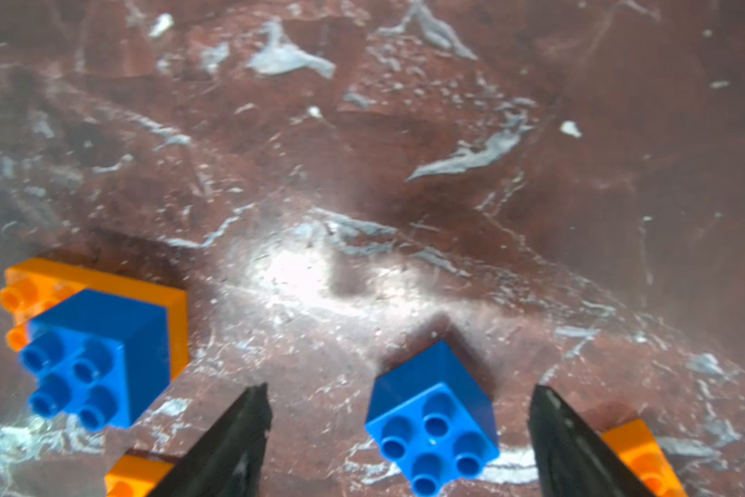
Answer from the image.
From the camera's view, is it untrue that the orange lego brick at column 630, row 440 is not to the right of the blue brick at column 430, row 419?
yes
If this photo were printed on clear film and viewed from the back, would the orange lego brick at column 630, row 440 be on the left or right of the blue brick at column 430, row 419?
left
